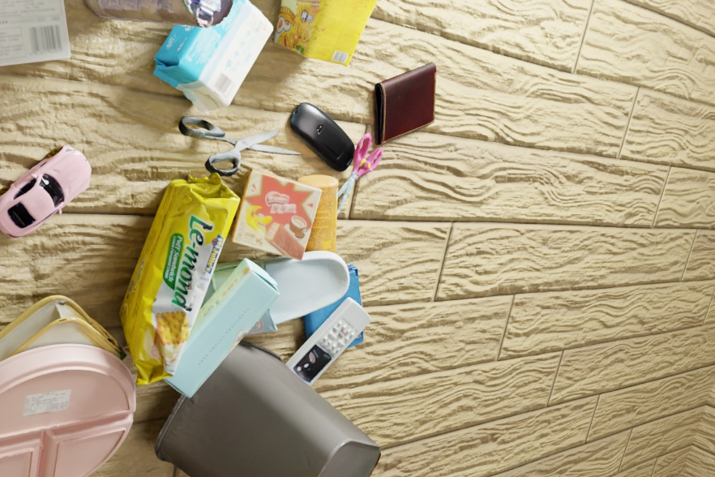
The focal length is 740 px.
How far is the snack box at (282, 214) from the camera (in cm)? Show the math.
Edge pixels: (286, 178), (265, 252)
True size: about 9.9 cm
Size in the image = sqrt((286 - 265)^2 + (252 - 178)^2) = 77 px
Depth = focal length * true size / size in the image = 740 * 9.9 / 77 = 95.1 cm
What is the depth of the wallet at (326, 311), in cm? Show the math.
Edge pixels: (351, 264), (350, 346)
True size: about 12.7 cm
Size in the image = sqrt((351 - 350)^2 + (346 - 264)^2) = 82 px
Depth = focal length * true size / size in the image = 740 * 12.7 / 82 = 114.6 cm
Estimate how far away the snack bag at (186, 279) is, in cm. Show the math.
Edge pixels: (216, 174), (137, 383)
True size: about 26.2 cm
Size in the image = sqrt((216 - 137)^2 + (383 - 174)^2) = 223 px
Depth = focal length * true size / size in the image = 740 * 26.2 / 223 = 86.9 cm
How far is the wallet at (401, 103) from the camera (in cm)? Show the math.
Edge pixels: (434, 63), (375, 144)
True size: about 14.9 cm
Size in the image = sqrt((434 - 375)^2 + (144 - 63)^2) = 100 px
Depth = focal length * true size / size in the image = 740 * 14.9 / 100 = 110.3 cm
